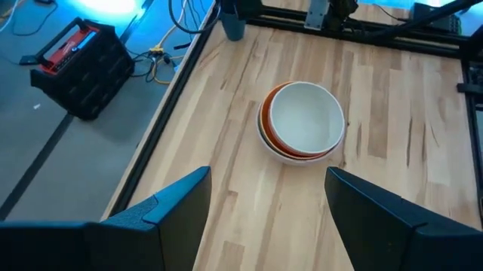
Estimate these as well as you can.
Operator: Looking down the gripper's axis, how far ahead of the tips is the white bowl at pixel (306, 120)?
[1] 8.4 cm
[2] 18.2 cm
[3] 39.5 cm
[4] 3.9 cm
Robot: 3
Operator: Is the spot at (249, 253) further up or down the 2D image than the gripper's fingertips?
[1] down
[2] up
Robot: 1
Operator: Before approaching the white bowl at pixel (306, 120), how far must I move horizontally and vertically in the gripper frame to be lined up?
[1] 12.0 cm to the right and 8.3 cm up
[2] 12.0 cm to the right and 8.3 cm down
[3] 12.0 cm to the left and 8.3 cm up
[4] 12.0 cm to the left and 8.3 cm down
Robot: 2
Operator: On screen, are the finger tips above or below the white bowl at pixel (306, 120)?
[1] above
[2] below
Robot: 2
